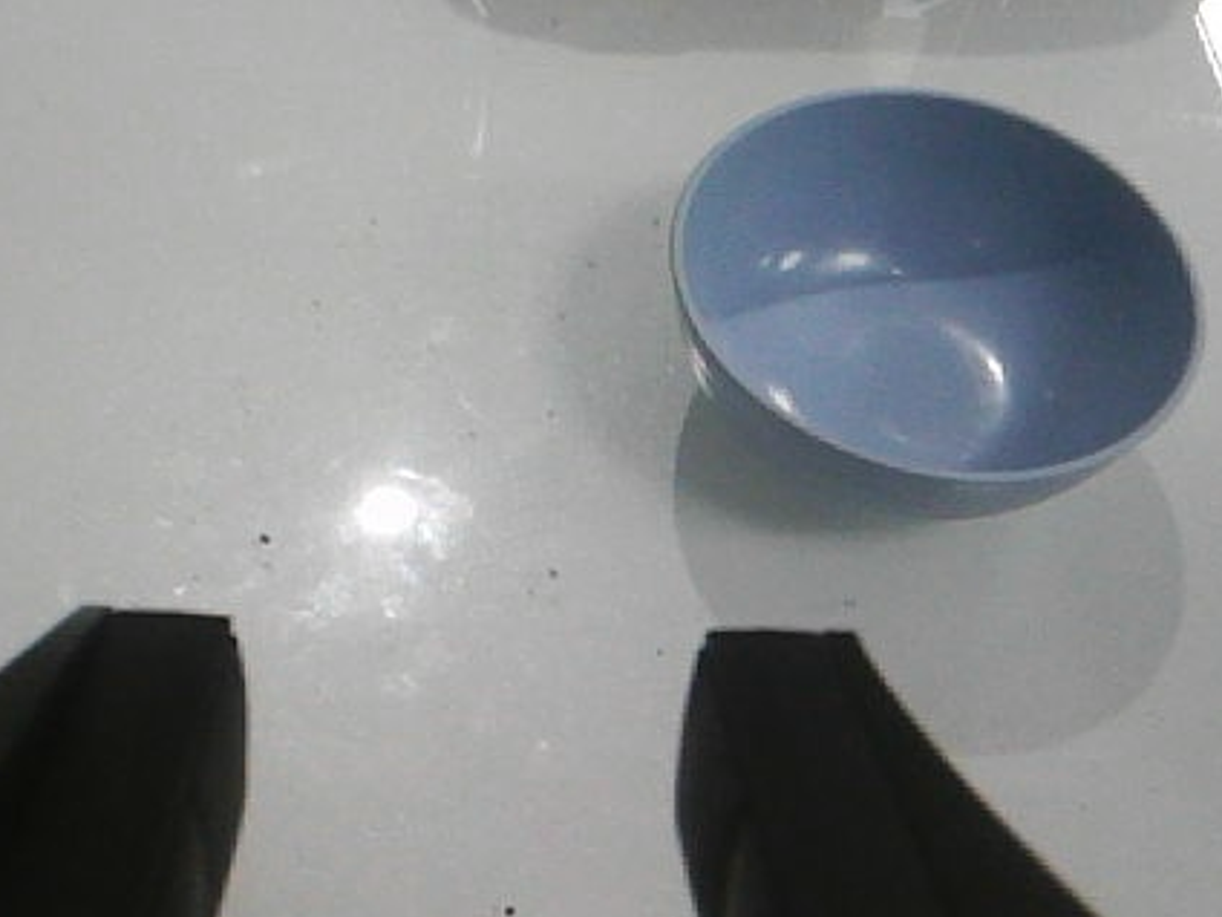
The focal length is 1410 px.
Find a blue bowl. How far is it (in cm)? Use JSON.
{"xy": [938, 304], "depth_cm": 42.7}
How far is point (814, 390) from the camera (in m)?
0.413
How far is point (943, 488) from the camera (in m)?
0.335
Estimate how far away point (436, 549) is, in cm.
38.2
